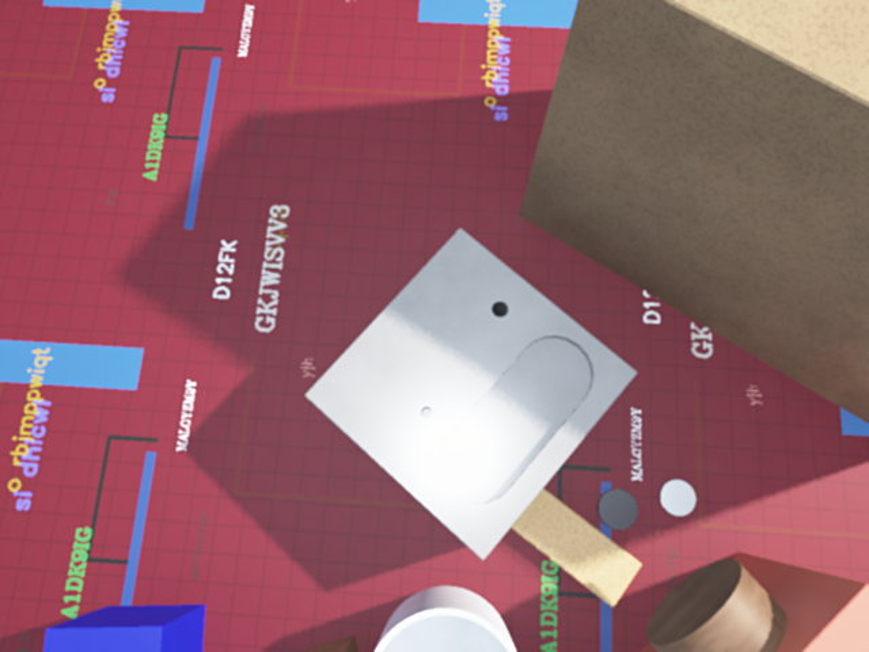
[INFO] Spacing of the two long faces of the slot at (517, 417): 36 millimetres
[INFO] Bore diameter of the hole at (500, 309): 8 millimetres
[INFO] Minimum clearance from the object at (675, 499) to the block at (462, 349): 58 millimetres
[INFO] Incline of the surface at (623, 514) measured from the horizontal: 0°
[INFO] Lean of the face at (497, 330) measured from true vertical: 90°
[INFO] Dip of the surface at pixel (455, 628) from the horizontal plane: 0°
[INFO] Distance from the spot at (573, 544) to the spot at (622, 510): 35 millimetres
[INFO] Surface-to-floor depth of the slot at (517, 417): 5 millimetres
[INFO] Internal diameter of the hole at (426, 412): 6 millimetres
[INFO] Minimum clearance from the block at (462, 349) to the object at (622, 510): 36 millimetres
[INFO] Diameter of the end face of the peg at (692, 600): 52 millimetres
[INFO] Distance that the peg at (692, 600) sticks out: 25 millimetres
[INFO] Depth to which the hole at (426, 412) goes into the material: 9 millimetres
